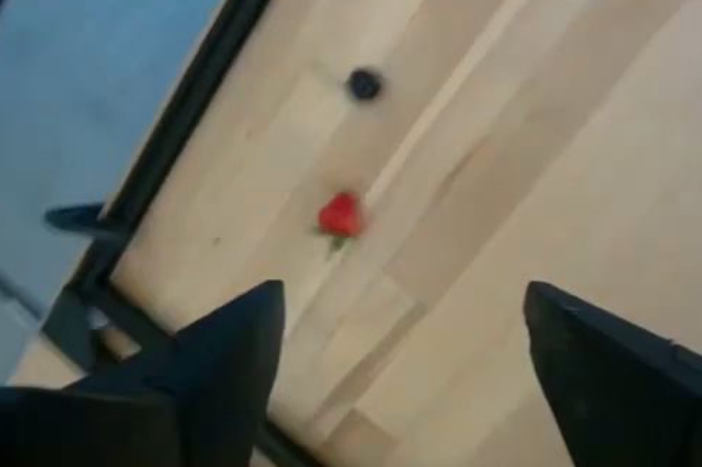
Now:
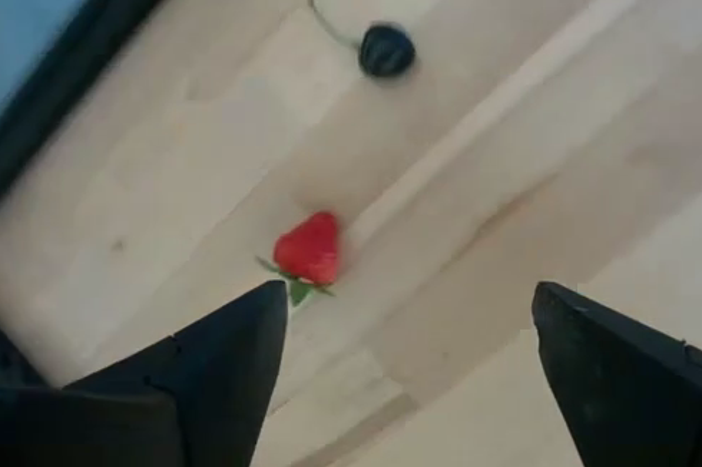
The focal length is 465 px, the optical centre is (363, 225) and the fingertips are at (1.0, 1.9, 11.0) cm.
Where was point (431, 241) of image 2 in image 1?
[416, 196]
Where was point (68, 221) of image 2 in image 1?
[182, 231]
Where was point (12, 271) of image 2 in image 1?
[149, 272]
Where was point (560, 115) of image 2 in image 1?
[479, 102]
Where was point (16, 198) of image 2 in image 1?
[147, 223]
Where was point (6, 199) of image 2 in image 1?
[141, 224]
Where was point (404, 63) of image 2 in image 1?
[375, 90]
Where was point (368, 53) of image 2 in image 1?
[354, 88]
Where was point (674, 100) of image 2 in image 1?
[547, 80]
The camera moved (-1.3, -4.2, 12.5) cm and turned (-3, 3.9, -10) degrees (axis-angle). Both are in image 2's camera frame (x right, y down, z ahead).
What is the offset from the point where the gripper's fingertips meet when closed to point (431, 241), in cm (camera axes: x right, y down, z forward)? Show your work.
In image 1: (416, 196)
Lens distortion: small
With the camera's turn undone = (416, 196) rotated by (3, -3.9, 10) degrees = (391, 179)
Parallax in y = 179 − 241 = -62 px
Pixels from centre = 179 − 225 = -46 px
Depth = (focal length × move down − pixels from centre × move ahead) ÷ parallax = (465 × (-4.2) − (-46) × 12.5) ÷ (-62) = (-1953 − (-575)) ÷ (-62) = -1378 ÷ (-62) = 22.2 cm
Right of the camera = (x − centre x) × depth ÷ focal length = (431 − 363) × 22.2 ÷ 465 = 3.2 cm
Down from the camera = (y − centre y) × depth ÷ focal length = (241 − 225) × 22.2 ÷ 465 = 0.8 cm
From the fingertips = (right, down, depth) − fingertips = (3.2, 0.8, 22.2) − (1.0, 1.9, 11.0) = (2.2, -1.1, 11.2) cm
Between the fingers? no
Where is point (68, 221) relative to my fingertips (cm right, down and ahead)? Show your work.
In image 1: (182, 231)
Lens distortion: small
With the camera's turn undone = (182, 231) rotated by (3, -3.9, 10) degrees = (148, 171)
Parallax in x = 148 − 68 = 80 px
Pixels from centre = 148 − 363 = -215 px
Depth = (focal length × move right − pixels from centre × move ahead) ÷ parallax = (465 × (-1.3) − (-215) × 12.5) ÷ 80 = (-604.5 − (-2687.5)) ÷ 80 = 2083 ÷ 80 = 26.0 cm
Right of the camera ≈ -16.7 cm
Down from the camera ≈ -0.2 cm
From the fingertips = (right, down, depth) − fingertips = (-16.7, -0.2, 26.0) − (1.0, 1.9, 11.0) = (-17.7, -2.1, 15.0) cm
Between the fingers? no
